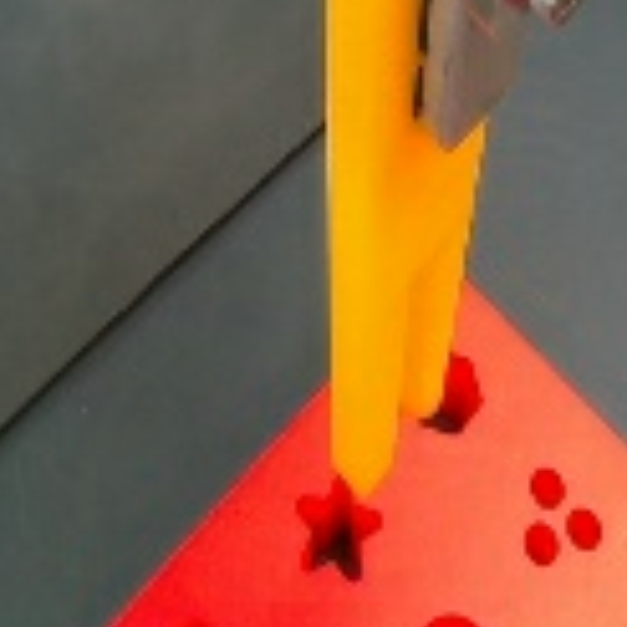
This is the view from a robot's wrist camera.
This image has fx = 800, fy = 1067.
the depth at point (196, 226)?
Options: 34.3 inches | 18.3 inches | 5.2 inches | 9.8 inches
18.3 inches

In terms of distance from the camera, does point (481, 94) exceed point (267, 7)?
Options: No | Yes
No

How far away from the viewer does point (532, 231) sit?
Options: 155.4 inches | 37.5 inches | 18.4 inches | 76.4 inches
18.4 inches

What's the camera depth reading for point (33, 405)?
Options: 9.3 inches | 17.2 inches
17.2 inches

